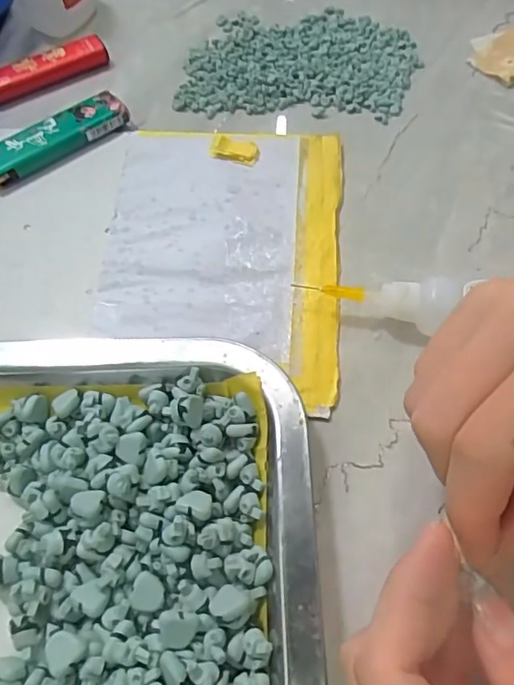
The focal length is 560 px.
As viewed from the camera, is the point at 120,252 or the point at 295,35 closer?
the point at 120,252

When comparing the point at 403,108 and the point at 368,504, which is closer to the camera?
the point at 368,504

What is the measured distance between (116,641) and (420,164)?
0.255 m

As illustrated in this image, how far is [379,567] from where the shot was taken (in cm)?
20.4

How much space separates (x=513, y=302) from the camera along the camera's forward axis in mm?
159

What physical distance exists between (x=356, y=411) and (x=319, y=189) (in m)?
0.116

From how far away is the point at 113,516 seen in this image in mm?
198

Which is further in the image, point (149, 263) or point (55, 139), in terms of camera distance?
point (55, 139)

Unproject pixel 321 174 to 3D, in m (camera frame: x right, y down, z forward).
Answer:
(0.032, -0.084, 0.284)

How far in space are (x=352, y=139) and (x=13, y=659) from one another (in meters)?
0.276

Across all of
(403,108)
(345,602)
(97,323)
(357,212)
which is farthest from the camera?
(403,108)

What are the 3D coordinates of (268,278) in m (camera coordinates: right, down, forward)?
(0.005, -0.029, 0.257)

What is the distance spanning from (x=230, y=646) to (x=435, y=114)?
0.278 meters

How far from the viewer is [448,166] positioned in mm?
291

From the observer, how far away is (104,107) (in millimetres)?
298

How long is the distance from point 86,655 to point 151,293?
14.4 centimetres

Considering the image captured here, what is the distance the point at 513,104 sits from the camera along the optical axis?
12.33 inches

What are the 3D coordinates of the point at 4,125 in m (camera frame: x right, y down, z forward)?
(-0.139, -0.119, 0.310)

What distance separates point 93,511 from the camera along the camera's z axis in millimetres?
192

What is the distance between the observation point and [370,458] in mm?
222

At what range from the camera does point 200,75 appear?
322 mm

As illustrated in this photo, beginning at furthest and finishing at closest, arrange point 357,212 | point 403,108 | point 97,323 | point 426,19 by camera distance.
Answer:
point 426,19 → point 403,108 → point 357,212 → point 97,323

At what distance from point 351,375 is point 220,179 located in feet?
0.397
